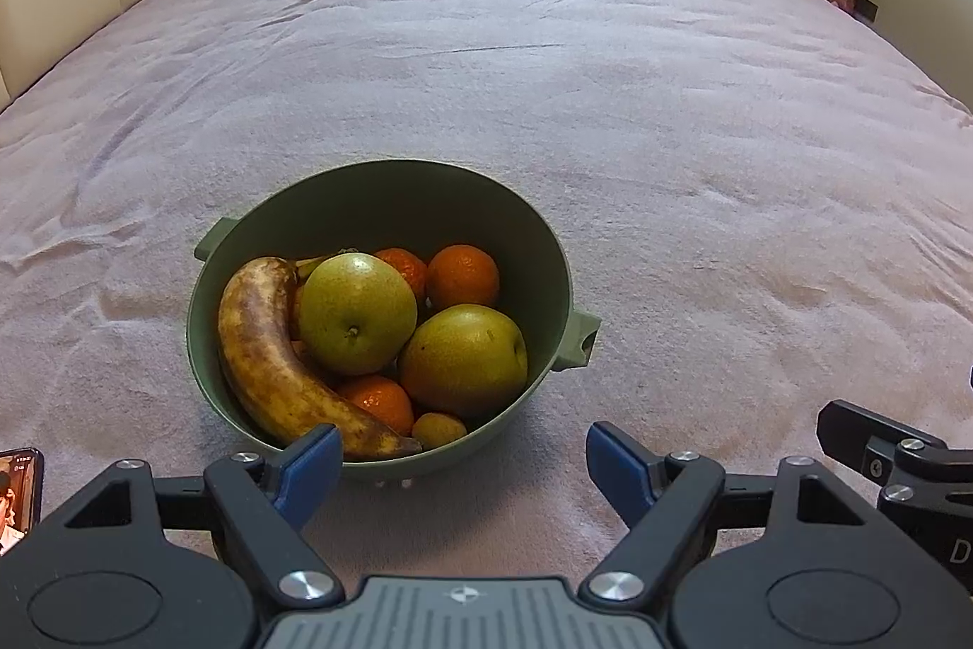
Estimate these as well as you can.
**Question:** Suppose something hits the yellow-green fruit @ (462, 362) on the side opposite the banana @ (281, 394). Does the yellow-green fruit @ (462, 362) move right or left in the image?
A) right
B) left
**Answer:** B)

**Question:** Suppose a light puff of air blows the yellow-green fruit @ (462, 362) slightly toward the camera's left. Do the yellow-green fruit @ (462, 362) and the banana end up closer together or further apart?
A) further apart
B) closer together
**Answer:** B)

